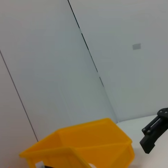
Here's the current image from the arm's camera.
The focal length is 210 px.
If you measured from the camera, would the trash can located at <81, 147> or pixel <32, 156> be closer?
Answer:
pixel <32, 156>
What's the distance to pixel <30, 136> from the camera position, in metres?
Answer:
0.601
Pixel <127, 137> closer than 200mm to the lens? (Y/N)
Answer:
N
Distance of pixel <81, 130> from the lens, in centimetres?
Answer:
54.6
